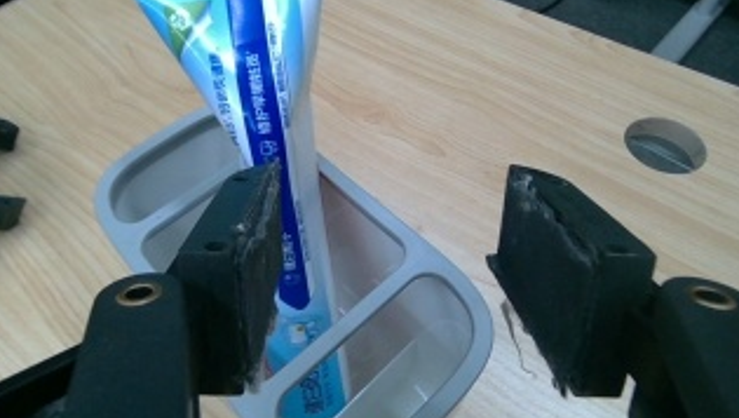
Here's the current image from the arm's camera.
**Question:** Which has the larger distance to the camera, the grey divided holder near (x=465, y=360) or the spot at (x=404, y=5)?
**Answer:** The spot at (x=404, y=5).

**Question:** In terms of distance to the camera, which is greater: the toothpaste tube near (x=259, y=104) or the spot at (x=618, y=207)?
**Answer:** The spot at (x=618, y=207).

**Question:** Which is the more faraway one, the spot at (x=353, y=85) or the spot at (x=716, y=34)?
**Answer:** The spot at (x=716, y=34).

